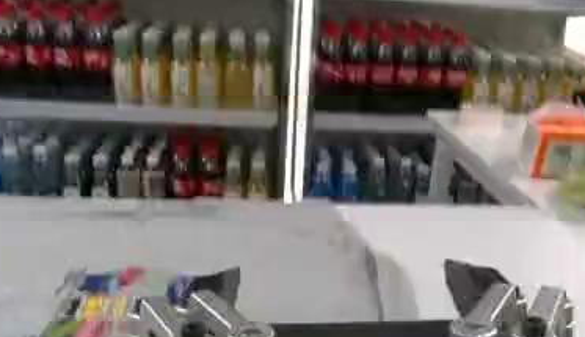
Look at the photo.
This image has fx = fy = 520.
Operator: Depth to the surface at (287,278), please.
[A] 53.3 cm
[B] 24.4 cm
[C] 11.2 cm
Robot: A
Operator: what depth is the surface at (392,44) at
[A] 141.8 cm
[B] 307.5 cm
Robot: A
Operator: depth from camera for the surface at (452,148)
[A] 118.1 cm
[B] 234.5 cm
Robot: A
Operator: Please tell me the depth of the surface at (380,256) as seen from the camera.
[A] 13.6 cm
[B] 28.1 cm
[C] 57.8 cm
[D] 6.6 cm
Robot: C
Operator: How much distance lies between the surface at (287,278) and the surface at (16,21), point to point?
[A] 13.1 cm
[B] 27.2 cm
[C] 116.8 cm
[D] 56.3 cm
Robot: C
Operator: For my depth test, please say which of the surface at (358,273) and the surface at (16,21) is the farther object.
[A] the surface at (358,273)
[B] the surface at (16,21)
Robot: B
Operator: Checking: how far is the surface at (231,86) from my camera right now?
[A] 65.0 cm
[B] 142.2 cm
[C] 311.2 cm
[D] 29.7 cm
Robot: B
